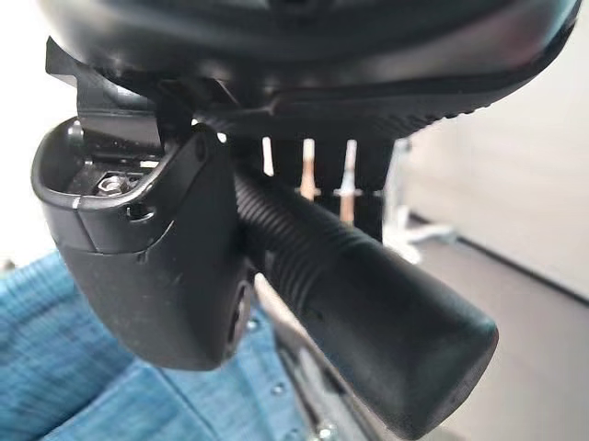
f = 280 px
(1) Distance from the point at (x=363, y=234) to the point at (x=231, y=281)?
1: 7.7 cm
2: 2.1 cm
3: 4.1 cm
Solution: 3
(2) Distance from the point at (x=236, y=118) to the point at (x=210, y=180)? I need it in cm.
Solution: 1.8 cm
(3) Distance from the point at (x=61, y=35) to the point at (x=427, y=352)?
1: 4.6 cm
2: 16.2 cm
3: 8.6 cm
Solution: 3
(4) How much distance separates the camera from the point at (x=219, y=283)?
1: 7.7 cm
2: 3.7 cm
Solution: 1
